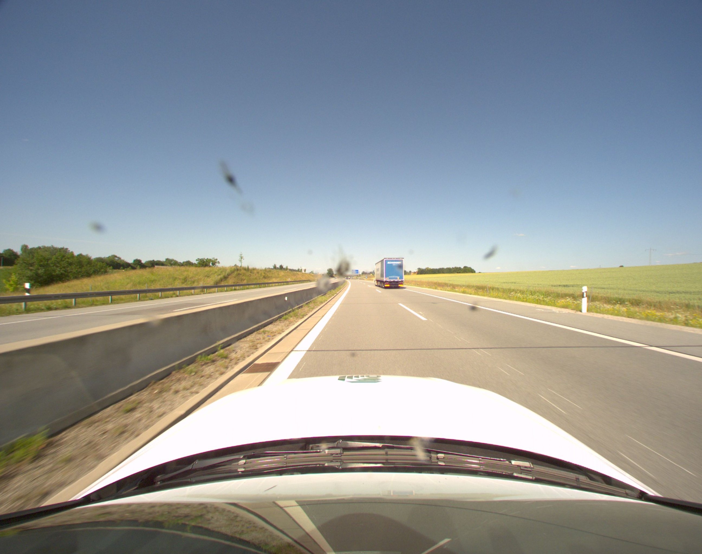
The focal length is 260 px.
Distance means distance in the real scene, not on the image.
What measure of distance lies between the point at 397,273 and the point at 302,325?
24952 mm

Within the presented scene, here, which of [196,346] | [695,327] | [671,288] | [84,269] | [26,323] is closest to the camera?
[196,346]

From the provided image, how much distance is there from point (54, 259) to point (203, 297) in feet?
154

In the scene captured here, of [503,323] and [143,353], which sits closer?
[143,353]

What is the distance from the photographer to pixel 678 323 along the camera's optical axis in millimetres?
8750

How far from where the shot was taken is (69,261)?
1939 inches

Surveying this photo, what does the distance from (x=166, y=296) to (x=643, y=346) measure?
26.0 meters

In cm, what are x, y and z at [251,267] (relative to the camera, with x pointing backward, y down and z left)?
(-5818, -170, 2315)

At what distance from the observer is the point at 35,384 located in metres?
2.50

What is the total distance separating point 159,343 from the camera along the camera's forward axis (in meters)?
4.08

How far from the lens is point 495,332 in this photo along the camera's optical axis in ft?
22.8

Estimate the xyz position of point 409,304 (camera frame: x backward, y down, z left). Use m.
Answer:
(-14.53, 1.58, -2.94)

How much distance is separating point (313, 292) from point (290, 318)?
8763mm

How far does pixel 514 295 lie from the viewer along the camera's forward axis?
18.0 m

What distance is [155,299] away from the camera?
18.9 meters

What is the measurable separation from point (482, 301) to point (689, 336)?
9.18 m

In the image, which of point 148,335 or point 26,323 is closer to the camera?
point 148,335

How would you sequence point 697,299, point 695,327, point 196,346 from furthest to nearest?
point 697,299 → point 695,327 → point 196,346

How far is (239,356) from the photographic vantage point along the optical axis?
197 inches

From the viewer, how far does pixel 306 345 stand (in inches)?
237

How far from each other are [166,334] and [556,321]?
10.4 metres

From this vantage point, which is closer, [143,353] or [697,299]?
[143,353]

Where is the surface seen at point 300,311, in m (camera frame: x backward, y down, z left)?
(-10.69, 1.46, 2.27)
